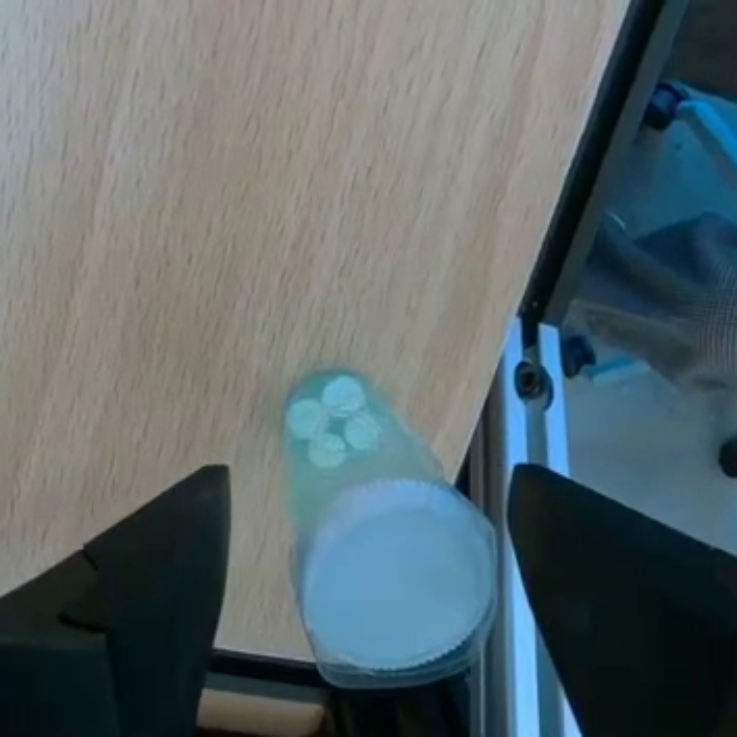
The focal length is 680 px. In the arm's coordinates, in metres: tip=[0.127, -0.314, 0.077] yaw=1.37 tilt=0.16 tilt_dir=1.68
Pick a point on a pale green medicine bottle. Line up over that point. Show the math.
Pale green medicine bottle: at (365, 529)
Spot straight below the gripper: (365, 498)
Error right in the image ≈ -0.004 m
Error up in the image ≈ 0.003 m
Image right, in the arm's axes = (cos(yaw), sin(yaw)) = (cos(1.37), sin(1.37)) = (0.199, 0.980)
Image up, in the arm's axes = (-sin(yaw), cos(yaw)) = (-0.980, 0.199)
Move = error right × image right + error up × image up = -0.004 × (0.199, 0.980) + 0.003 × (-0.980, 0.199) = (-0.004, -0.003) m
Goal = tip + move = (0.127, -0.314) + (-0.004, -0.003) = (0.123, -0.317) m
Distance to move = √((-0.004)² + (-0.003)²) = 0.005 m
Lined up before the move (within 0.02 m)? 0.005 < 0.02, so yes
